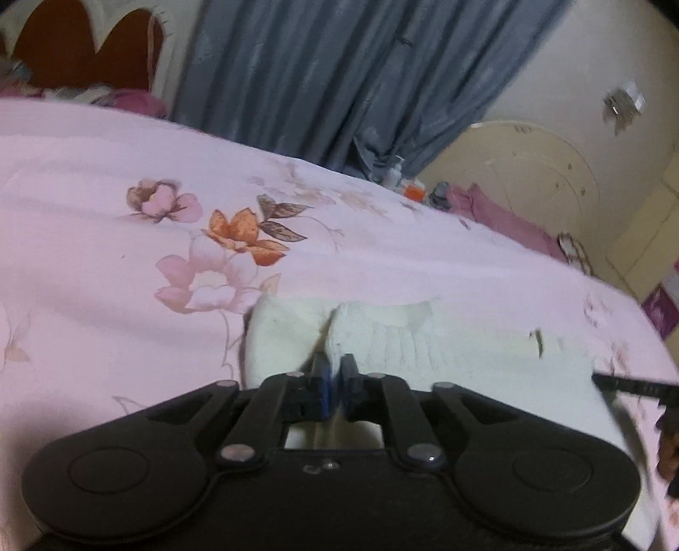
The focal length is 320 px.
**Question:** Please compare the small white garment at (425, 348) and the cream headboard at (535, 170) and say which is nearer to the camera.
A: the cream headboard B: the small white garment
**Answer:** B

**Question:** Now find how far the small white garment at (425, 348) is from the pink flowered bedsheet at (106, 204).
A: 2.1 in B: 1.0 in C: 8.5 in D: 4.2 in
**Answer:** C

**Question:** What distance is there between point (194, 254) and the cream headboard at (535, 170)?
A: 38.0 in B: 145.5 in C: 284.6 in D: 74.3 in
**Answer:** D

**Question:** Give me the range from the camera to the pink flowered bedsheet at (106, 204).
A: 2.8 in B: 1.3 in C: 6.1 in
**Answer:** C

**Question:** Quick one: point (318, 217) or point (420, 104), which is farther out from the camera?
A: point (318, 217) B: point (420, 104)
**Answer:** B

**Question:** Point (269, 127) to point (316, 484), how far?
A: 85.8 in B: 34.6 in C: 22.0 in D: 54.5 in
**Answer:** D

